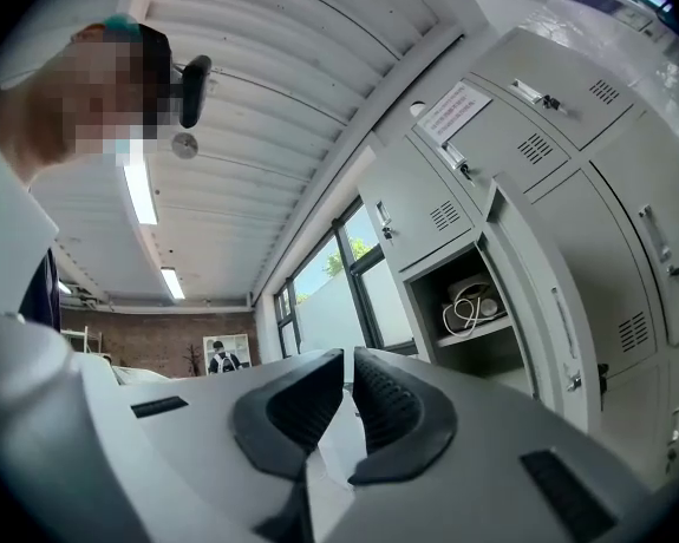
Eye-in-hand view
which is nearer, the spot at pixel (465, 217) or the spot at pixel (384, 293)

The spot at pixel (465, 217)

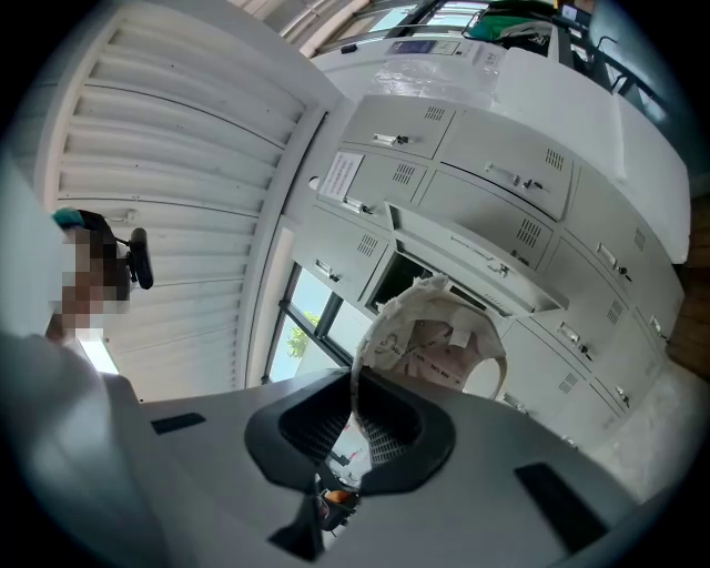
which is nearer, the spot at pixel (257, 305) or the spot at pixel (338, 261)

The spot at pixel (338, 261)

